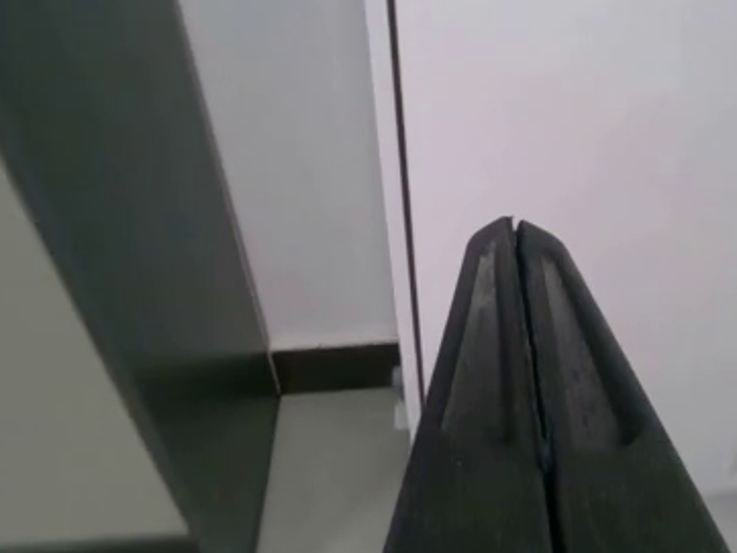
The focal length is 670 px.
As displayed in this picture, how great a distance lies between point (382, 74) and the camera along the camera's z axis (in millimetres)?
222

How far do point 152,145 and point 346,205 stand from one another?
164 mm

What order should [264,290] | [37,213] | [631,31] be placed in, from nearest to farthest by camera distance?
1. [631,31]
2. [37,213]
3. [264,290]

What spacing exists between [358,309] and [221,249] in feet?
0.45

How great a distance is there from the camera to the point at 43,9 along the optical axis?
0.904ft

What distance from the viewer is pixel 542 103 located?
0.23 metres

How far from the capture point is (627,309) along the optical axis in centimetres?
29.2

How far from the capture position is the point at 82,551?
0.43 m

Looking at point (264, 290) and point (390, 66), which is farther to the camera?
point (264, 290)

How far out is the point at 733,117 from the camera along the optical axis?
229 millimetres

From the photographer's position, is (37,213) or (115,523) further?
(115,523)

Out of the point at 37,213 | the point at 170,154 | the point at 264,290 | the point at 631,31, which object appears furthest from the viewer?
the point at 264,290

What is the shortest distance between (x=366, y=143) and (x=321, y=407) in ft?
0.84

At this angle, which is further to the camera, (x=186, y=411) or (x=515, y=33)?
(x=186, y=411)

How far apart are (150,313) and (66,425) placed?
6.6 cm

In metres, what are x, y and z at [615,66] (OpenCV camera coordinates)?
(0.084, -0.072, 0.217)

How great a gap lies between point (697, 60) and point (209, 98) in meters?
0.32

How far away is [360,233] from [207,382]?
15.9 centimetres

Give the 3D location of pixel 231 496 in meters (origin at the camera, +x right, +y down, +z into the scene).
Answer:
(-0.090, 0.149, 0.469)

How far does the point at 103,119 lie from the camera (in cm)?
31.9

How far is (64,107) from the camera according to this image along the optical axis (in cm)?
28.8

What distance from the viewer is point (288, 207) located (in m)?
0.50

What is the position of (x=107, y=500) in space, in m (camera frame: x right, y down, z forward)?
(-0.143, 0.125, 0.394)
